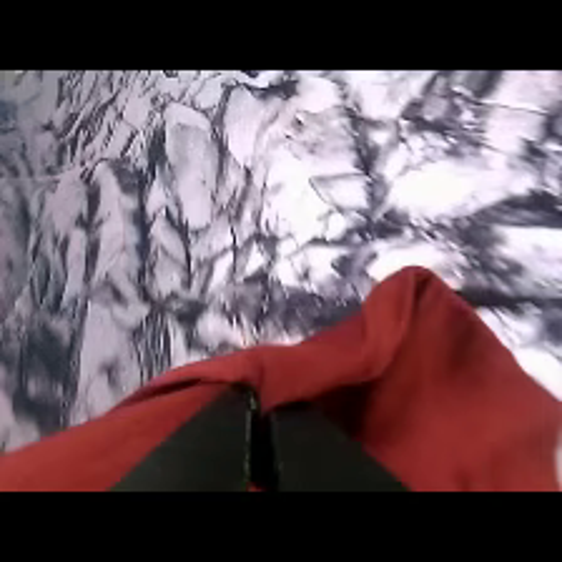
Question: Compute the norm of the vector from the spot at 166,114 to the spot at 189,186. Measure in inches.
Answer: About 1.5 inches

Question: How far does the spot at 204,322 lie from the point of view of this shot? Measure in inches.
Answer: About 10.7 inches

Question: From the camera's point of view, is the spot at 166,114 more than 20 inches away? (yes/no)
Answer: No

Question: Let me know the depth of the spot at 179,304. Measure in inches.
Answer: About 10.9 inches

Question: Range to the spot at 264,171? Measure in inches.
Answer: About 10.0 inches

Question: the camera and the spot at 189,186 more than 5.2 inches apart? (yes/no)
Answer: Yes

